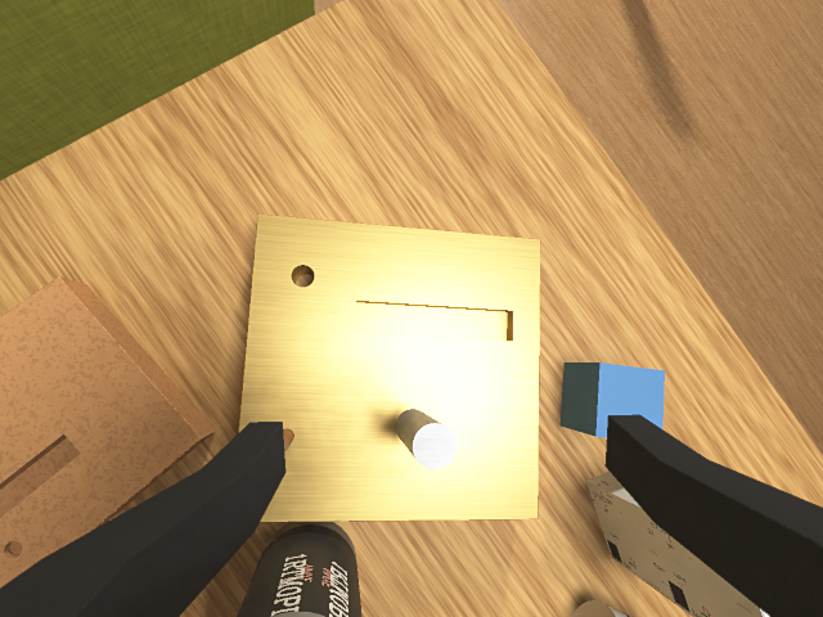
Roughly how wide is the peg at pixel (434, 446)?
23mm
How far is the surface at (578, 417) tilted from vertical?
0 deg
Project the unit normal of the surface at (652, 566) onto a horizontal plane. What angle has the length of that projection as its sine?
90 deg
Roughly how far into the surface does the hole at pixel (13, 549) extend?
5mm
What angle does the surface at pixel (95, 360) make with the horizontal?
0 deg
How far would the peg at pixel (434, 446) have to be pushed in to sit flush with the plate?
69mm
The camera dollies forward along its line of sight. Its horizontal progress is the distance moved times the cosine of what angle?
79 deg
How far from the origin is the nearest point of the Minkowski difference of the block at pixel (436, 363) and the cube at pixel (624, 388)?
32mm
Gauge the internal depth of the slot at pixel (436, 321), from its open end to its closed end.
11mm
